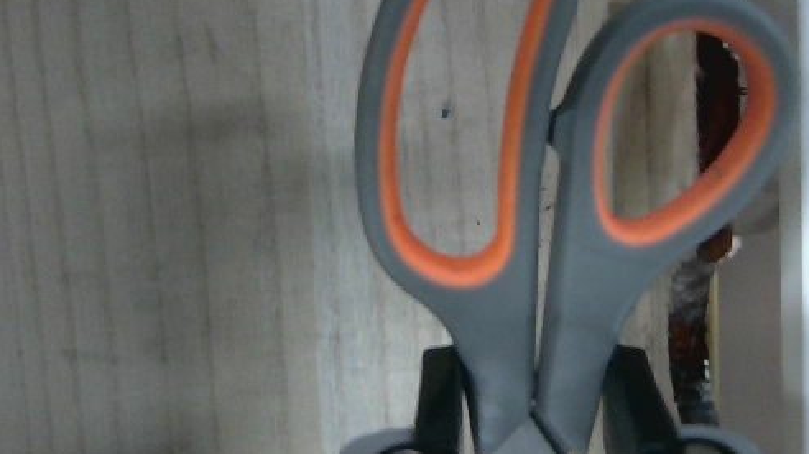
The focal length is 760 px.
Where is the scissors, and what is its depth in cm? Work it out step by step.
Pixel: (531, 395)
Endpoints: (359, 95), (658, 277)
Apparent span = √((658 - 359)² + (277 - 95)²) = 350 px
Actual span ≈ 6.5 cm
Distance from the camera = focal length · actual span / apparent span = 760 · 6.5 / 350 = 14.1 cm
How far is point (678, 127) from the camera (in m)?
0.155
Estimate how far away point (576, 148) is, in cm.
13.5
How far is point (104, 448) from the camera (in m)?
0.217
